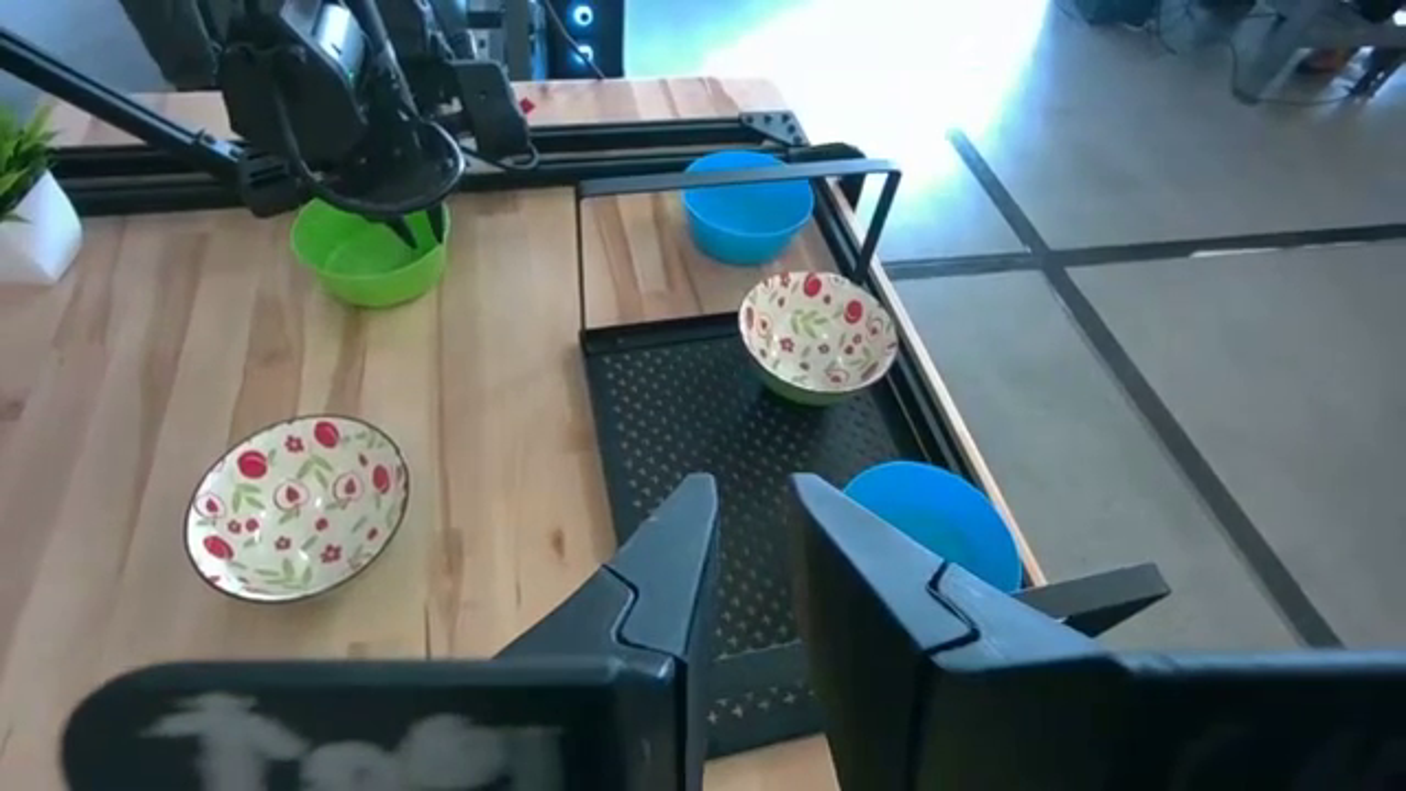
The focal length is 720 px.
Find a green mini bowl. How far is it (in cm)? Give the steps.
Location: (378, 273)
Opposite edges: (293, 249), (444, 264)
Size in pixels = √((444 − 293)² + (264 − 249)²) = 152 px
Physical size ≈ 11.6 cm
Distance from the camera = focal length × physical size ÷ size in pixels = 720 × 11.6 ÷ 152 = 54.9 cm
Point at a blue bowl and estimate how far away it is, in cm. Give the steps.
Location: (910, 493)
Opposite edges: (874, 467), (1021, 564)
Size in pixels = √((1021 − 874)² + (564 − 467)²) = 176 px
Physical size ≈ 10.4 cm
Distance from the camera = focal length × physical size ÷ size in pixels = 720 × 10.4 ÷ 176 = 42.5 cm
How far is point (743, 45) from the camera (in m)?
2.667
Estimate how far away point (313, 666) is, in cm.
3.5
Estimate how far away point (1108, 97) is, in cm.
267.3
